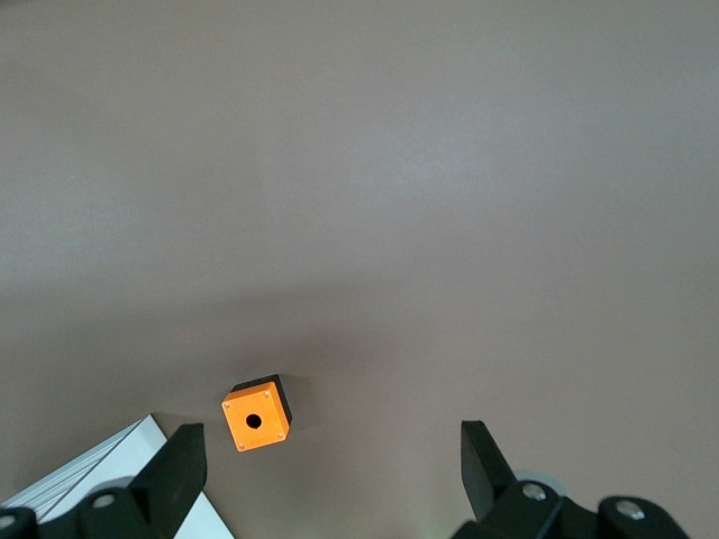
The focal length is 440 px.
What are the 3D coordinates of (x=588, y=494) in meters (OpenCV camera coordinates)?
(0.357, 0.354, 0.681)

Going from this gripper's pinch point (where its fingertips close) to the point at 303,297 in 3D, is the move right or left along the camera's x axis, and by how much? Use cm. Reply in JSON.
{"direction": "left", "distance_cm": 7.5}

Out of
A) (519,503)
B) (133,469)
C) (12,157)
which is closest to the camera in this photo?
(519,503)

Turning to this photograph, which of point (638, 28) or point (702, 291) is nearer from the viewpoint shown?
point (638, 28)

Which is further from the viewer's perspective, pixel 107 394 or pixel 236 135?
pixel 107 394

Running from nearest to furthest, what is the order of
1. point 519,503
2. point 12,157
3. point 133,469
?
point 519,503 → point 133,469 → point 12,157

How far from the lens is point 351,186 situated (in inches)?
24.55

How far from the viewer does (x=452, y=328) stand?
2.126 ft

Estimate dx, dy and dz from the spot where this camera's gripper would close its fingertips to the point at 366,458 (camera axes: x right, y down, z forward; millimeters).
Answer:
(18, 234, 514)

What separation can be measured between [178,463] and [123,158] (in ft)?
2.012

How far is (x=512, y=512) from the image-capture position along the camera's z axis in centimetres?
9.8

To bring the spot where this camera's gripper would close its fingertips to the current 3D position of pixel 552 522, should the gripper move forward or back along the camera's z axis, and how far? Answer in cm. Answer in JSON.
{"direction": "back", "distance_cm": 6.9}

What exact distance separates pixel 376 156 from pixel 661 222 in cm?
42.2

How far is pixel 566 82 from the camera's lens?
60.0 cm

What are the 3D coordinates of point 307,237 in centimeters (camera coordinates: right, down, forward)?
(-8.0, -4.9, 63.4)

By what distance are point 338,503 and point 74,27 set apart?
2.632 ft

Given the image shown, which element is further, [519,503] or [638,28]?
[638,28]

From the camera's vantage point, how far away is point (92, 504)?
10.4cm

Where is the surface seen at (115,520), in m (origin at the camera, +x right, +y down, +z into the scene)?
(-0.056, 0.056, 0.097)

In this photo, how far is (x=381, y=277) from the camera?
2.100 ft

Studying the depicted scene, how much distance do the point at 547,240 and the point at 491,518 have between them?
1.944 ft

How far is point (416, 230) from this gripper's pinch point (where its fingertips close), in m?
0.489

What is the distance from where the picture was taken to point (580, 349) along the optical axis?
65.0 centimetres

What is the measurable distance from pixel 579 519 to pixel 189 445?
0.116 meters

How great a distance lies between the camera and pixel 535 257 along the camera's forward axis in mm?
632

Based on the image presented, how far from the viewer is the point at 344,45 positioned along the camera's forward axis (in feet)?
1.962

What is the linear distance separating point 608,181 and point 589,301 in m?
0.176
